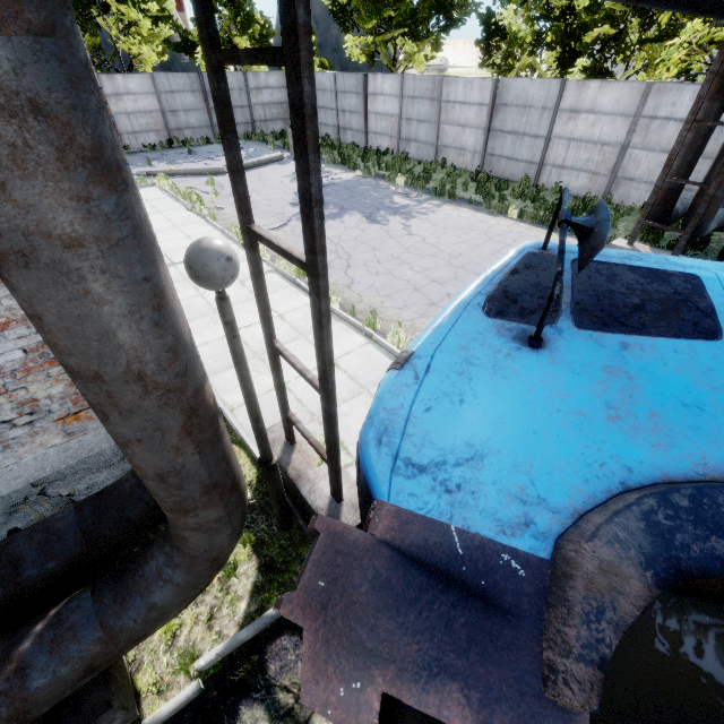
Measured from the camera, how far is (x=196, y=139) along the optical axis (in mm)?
24234

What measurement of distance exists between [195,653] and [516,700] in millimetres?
3449

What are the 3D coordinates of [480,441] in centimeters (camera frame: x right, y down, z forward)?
(50, 34, 154)

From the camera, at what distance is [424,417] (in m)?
1.63

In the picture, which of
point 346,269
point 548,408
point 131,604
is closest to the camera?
point 548,408

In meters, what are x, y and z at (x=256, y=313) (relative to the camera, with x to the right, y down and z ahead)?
(-2.32, -1.06, 7.96)

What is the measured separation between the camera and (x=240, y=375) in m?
2.75

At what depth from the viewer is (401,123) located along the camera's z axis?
1998cm

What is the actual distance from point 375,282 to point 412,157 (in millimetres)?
14868

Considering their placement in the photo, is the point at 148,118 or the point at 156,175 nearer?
the point at 156,175

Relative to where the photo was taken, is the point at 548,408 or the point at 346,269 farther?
the point at 346,269

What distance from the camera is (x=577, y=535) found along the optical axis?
1256mm

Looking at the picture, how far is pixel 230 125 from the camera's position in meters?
2.38

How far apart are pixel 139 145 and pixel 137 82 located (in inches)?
128

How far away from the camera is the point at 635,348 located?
1816mm

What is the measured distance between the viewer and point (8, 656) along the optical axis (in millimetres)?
2377

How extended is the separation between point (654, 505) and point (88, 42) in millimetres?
35234

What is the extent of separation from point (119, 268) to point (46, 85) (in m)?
0.58

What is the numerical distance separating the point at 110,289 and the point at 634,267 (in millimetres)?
2855

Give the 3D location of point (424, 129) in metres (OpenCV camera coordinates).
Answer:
(3.29, -12.18, 18.97)

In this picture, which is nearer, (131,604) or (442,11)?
(131,604)

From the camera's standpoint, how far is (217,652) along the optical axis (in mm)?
3307

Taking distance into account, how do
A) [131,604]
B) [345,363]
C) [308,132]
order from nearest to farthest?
[308,132]
[131,604]
[345,363]
